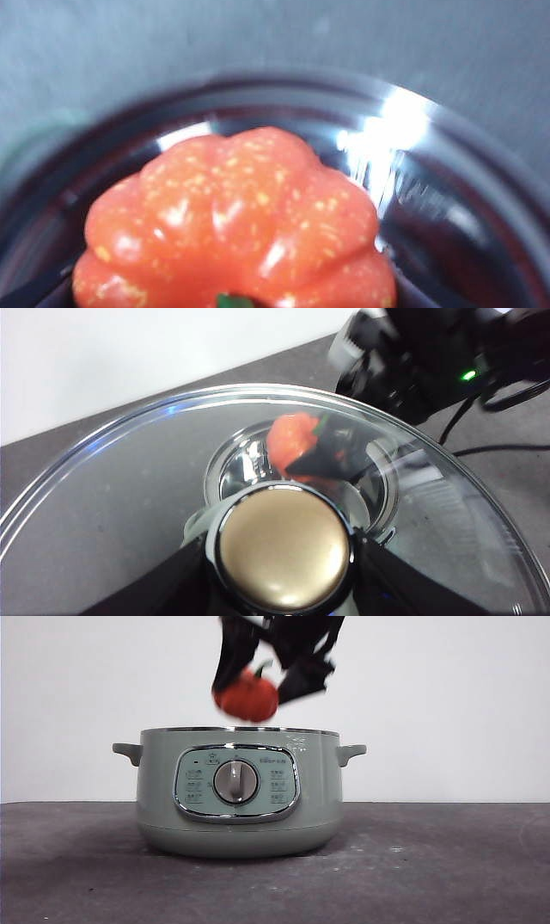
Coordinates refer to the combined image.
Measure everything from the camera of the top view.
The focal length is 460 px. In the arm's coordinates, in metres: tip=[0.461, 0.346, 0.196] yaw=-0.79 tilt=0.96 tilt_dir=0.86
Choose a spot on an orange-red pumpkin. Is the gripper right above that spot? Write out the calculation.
Orange-red pumpkin: pixel (236, 250)
Going straight down, the gripper lands at: (234, 264)
Offset right in the picture ≈ 0.004 m
Offset up in the picture ≈ -0.011 m, ignoring height (the point only appears above the landing spot because of the viewpoint)
Picture right, in the arm's axes = (cos(yaw), sin(yaw)) = (cos(-0.79), sin(-0.79)) = (0.704, -0.710)
Picture up, in the arm's axes = (-sin(yaw), cos(yaw)) = (0.710, 0.704)
Move = offset right * picture right + offset up * picture up = 0.004 * (0.704, -0.710) + (-0.011) * (0.710, 0.704) = (-0.005, -0.011) m
New position = tip + move = (0.461, 0.346) + (-0.005, -0.011) = (0.456, 0.335) m
Length of the move = sqrt((-0.005)^2 + (-0.011)^2) = 0.012 m
Lined up (within 0.02 m)? 0.012 < 0.02, so yes
